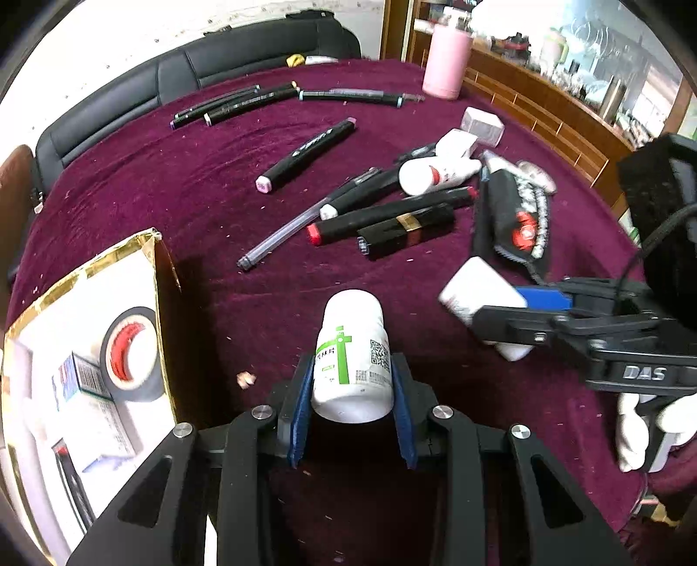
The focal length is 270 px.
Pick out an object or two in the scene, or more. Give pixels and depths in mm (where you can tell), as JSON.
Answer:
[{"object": "box", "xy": [87, 305]}, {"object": "green-label bottle", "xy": [353, 357], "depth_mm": 101}]

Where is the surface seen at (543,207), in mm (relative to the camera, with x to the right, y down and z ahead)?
(156, -70, 164)

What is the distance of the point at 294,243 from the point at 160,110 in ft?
1.544

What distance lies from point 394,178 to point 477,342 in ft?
0.456

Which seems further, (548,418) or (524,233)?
(524,233)

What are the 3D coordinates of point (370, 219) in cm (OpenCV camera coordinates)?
(1.4, -5.0, 17.4)

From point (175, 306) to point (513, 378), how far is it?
0.205 metres

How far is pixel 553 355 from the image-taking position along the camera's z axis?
0.470ft

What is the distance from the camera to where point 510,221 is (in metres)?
0.155

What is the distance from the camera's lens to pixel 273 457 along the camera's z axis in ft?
0.216

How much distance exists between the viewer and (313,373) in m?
0.107

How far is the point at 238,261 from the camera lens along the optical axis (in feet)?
0.542

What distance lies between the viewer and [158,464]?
49 millimetres

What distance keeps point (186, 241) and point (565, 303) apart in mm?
264

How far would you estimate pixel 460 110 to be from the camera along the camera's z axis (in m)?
0.324

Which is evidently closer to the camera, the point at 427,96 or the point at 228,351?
the point at 228,351

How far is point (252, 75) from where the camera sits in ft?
1.234

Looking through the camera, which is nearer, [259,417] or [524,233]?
[259,417]
